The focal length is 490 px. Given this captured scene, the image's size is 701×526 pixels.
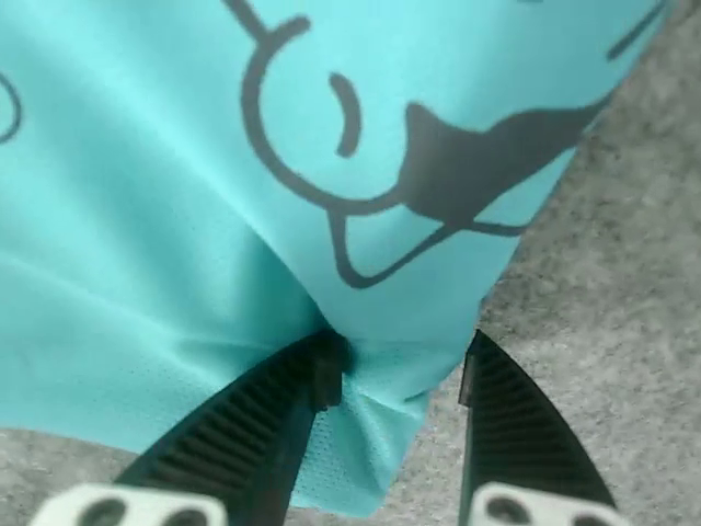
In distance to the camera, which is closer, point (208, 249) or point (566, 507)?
point (566, 507)

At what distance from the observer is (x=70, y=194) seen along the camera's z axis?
0.11 meters

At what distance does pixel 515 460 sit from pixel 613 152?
0.06 m

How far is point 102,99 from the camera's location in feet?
0.32

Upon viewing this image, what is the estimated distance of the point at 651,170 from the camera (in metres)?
0.10

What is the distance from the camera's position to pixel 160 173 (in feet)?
0.35

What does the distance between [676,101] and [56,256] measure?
132 millimetres

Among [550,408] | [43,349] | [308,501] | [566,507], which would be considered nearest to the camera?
[566,507]

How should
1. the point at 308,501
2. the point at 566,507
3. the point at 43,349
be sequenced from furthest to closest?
the point at 308,501 > the point at 43,349 > the point at 566,507

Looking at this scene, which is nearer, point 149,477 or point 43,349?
point 149,477

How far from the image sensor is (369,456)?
5.39 inches

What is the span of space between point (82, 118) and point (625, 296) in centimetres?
12.5

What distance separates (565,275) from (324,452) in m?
0.08

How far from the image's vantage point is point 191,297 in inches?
4.69

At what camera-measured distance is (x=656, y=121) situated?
94mm

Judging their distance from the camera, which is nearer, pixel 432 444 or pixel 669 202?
pixel 669 202

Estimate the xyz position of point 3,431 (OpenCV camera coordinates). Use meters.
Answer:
(-0.102, 0.048, 0.141)

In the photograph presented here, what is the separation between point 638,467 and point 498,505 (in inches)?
4.02

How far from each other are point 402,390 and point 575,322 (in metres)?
0.04

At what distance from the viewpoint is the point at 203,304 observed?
0.394ft

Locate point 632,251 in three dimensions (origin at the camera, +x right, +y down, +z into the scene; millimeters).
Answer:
(60, -3, 110)

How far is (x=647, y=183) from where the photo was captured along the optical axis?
101mm

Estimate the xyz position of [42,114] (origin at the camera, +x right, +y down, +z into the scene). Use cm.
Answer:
(-6.4, -3.0, 9.8)
